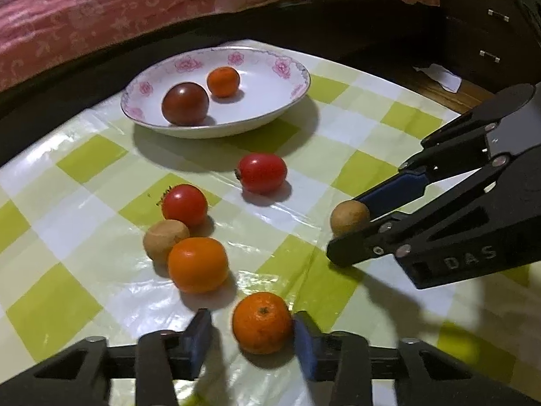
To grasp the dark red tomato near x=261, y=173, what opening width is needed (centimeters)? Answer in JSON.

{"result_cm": 3.6}

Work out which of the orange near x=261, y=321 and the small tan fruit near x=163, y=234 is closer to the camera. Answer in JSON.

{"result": "orange"}

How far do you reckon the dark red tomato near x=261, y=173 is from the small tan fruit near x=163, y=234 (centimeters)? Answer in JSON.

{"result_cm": 7.8}

